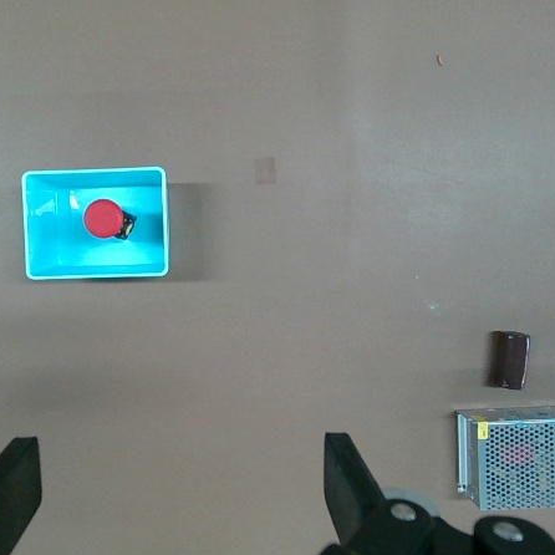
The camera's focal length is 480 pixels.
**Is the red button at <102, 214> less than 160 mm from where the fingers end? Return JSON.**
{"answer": false}

